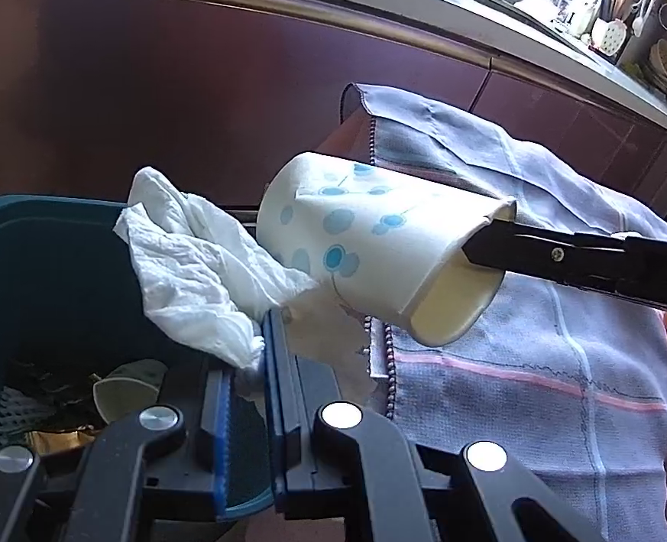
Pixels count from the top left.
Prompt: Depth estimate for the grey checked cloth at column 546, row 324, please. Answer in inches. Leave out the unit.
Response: 10.4

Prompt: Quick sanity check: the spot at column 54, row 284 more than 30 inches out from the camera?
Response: no

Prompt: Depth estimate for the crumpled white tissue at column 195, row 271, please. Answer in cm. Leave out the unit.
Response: 11.3

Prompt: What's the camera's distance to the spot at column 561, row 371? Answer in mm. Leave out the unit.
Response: 233

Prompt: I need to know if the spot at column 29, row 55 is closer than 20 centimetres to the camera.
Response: no

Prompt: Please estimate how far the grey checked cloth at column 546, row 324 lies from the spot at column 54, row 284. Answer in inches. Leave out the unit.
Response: 12.5

